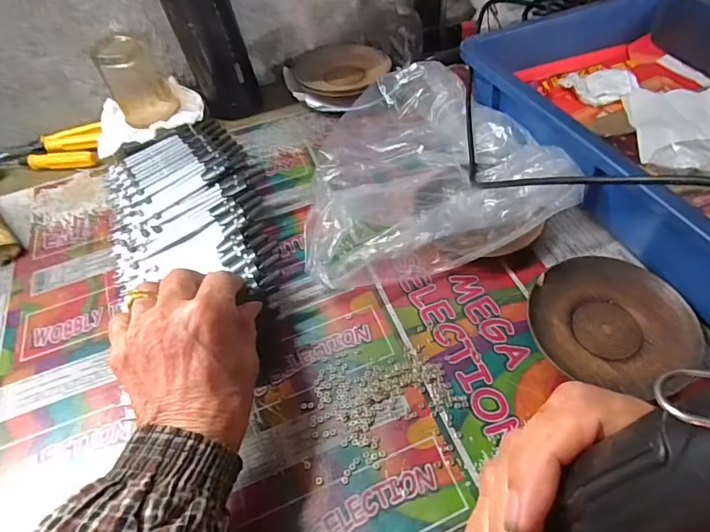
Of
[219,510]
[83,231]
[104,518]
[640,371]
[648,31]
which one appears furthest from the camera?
[648,31]

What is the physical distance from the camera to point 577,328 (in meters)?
0.318

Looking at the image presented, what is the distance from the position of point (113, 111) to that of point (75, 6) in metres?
0.105

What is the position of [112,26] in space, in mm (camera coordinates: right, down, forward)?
(-252, -252, 497)

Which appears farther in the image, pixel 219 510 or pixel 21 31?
pixel 21 31

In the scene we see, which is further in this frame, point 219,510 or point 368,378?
point 368,378

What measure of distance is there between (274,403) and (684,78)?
22.32 inches

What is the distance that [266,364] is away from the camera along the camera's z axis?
1.108 ft

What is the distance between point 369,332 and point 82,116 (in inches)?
17.30

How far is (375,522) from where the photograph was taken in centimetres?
26.6

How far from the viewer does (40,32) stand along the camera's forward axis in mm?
484

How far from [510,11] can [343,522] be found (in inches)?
24.04

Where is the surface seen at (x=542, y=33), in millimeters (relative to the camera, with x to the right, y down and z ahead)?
(208, -256, 475)

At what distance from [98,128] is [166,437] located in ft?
1.455

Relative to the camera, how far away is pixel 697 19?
19.11 inches

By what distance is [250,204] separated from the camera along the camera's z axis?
39.2 centimetres

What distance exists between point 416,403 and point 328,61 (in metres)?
0.449

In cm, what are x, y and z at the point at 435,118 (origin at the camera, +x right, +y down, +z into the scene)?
(8.9, -16.0, 48.0)

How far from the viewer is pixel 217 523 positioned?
0.719ft

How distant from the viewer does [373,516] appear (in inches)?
10.56

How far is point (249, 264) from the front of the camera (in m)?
0.349

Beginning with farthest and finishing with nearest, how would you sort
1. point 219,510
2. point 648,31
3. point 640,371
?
point 648,31, point 640,371, point 219,510

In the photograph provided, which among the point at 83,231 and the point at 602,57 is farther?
the point at 602,57
